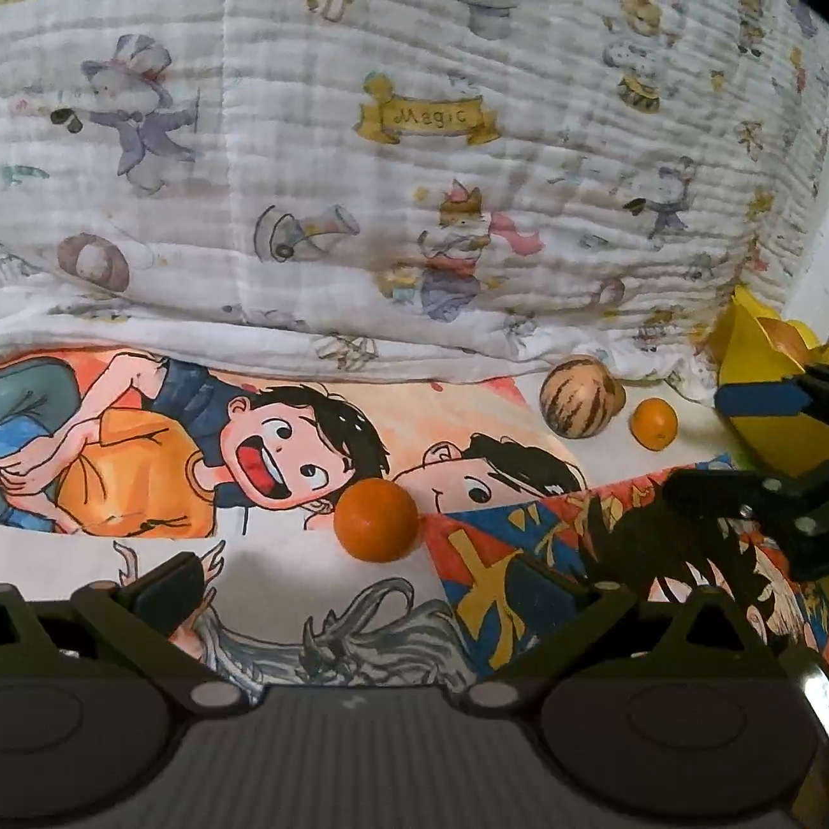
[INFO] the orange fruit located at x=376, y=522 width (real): 0.03 metres.
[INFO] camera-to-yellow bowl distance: 0.27 metres.
